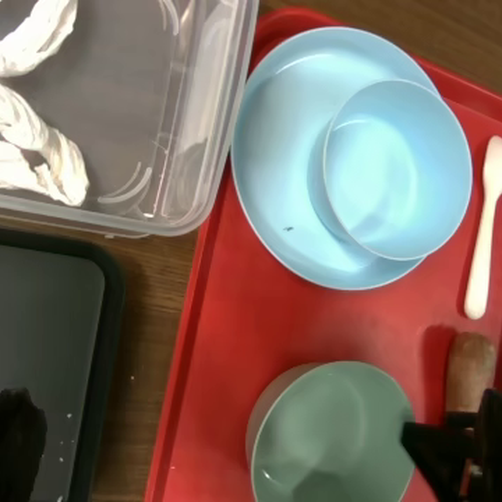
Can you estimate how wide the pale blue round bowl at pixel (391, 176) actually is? About 114 millimetres.
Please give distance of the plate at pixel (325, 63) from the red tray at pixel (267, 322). About 192 millimetres.
